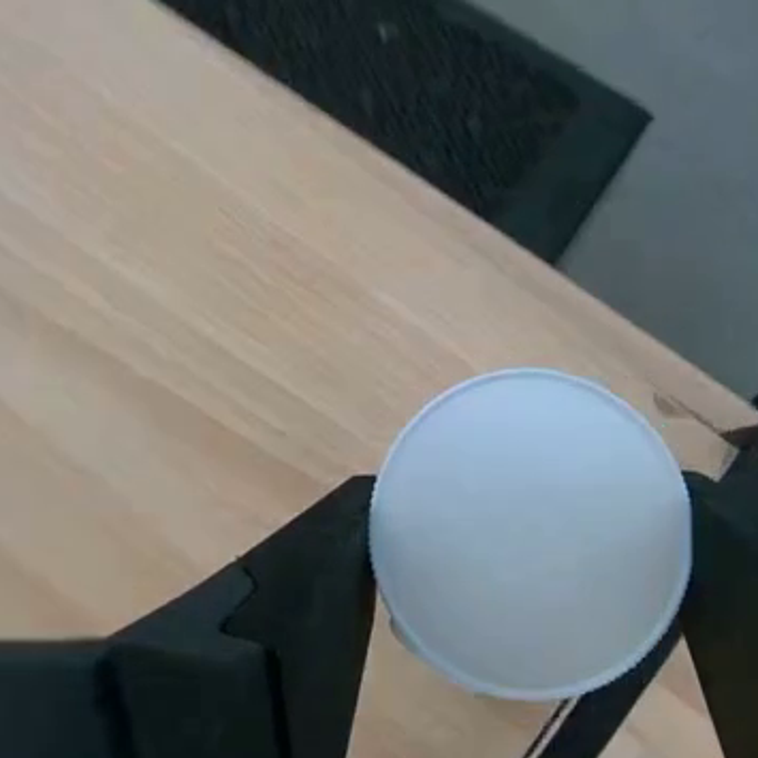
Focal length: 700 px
**how wide the white cap seen at (532, 504) is?**
About 4.2 cm across.

